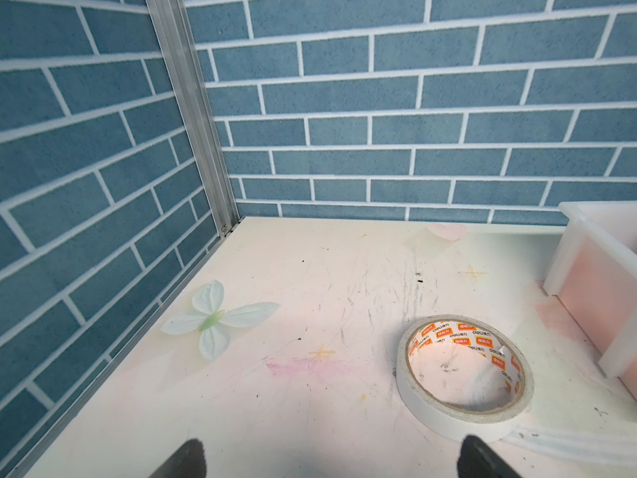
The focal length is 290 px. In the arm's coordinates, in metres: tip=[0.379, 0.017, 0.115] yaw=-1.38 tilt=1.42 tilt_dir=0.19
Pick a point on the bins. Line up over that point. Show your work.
Bins: at (620, 318)
Where the gripper would land: below the image
Error right in the image ≈ 0.218 m
Error up in the image ≈ 0.115 m
Image right, in the arm's axes = (cos(yaw), sin(yaw)) = (cos(-1.38), sin(-1.38)) = (0.190, -0.982)
Image up, in the arm's axes = (-sin(yaw), cos(yaw)) = (0.982, 0.190)
Move = error right × image right + error up × image up = 0.218 × (0.190, -0.982) + 0.115 × (0.982, 0.190) = (0.154, -0.192) m
Goal = tip + move = (0.379, 0.017) + (0.154, -0.192) = (0.533, -0.175) m
Distance to move = √(0.154² + (-0.192)²) = 0.246 m
Already lined up (within 0.02 m)? 0.246 ≥ 0.02, so no
